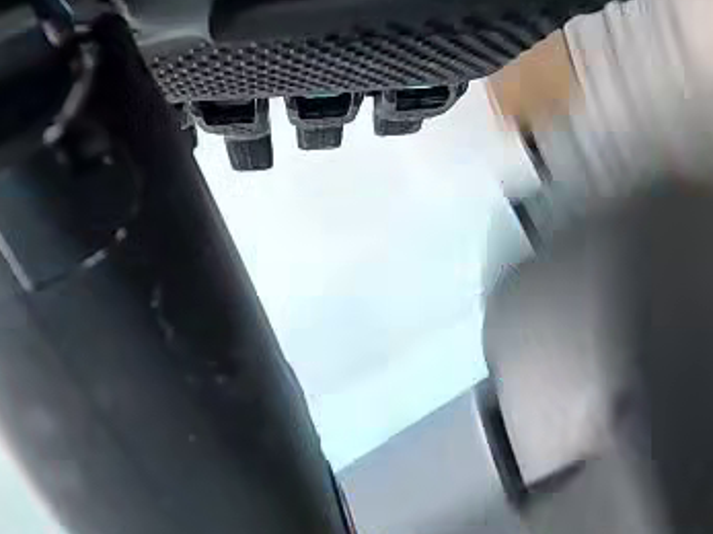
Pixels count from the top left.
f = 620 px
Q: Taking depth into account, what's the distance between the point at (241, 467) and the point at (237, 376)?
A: 0.015 m
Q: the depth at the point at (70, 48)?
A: 0.050 m
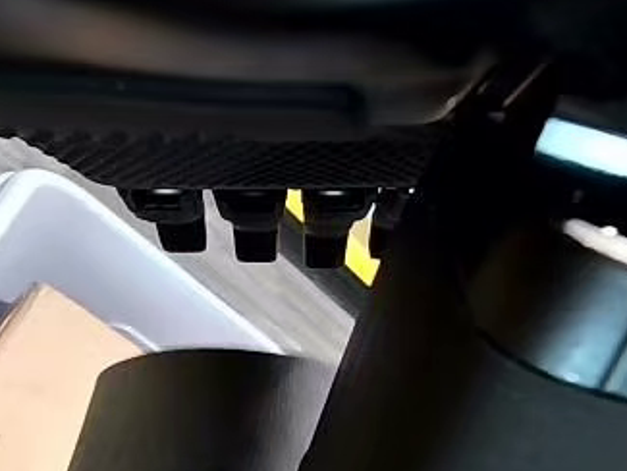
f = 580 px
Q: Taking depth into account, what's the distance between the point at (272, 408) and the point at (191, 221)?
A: 0.048 m
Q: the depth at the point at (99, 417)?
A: 0.148 m
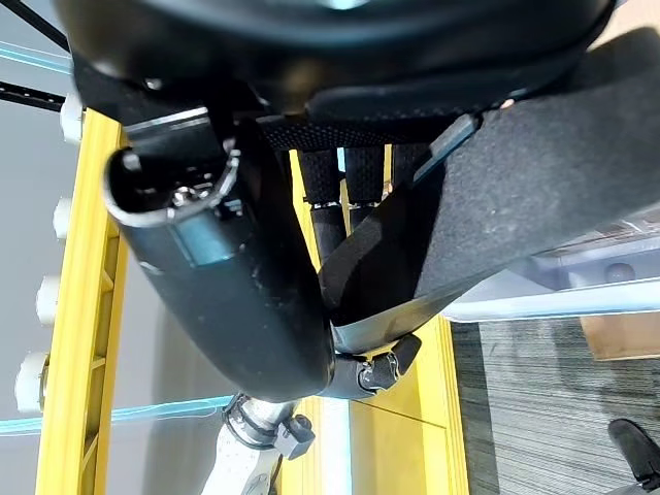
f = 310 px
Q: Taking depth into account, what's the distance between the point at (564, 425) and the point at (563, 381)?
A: 0.105 m
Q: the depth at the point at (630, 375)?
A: 0.670 m
